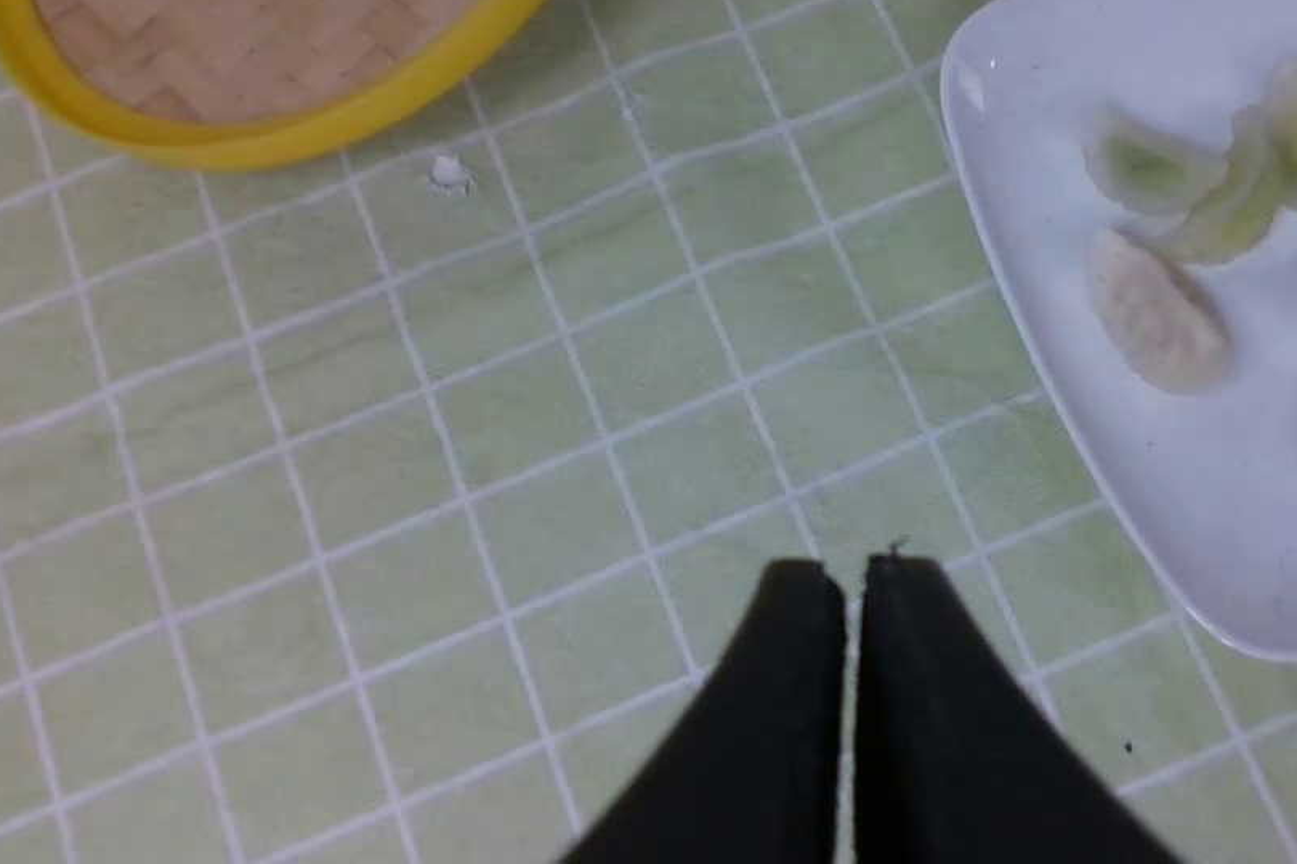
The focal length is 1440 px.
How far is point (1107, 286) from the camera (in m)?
0.457
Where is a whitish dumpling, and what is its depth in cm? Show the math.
Position in the image: (1156, 316)
Edge pixels: (1098, 236), (1208, 388)
Span in pixels = √((1208 - 1098)² + (388 - 236)²) = 188 px
Physical span ≈ 5.8 cm
Depth = focal length × physical span / span in pixels = 1440 × 5.8 / 188 = 44.4 cm
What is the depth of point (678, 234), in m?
0.480
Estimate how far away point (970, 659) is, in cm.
9.7
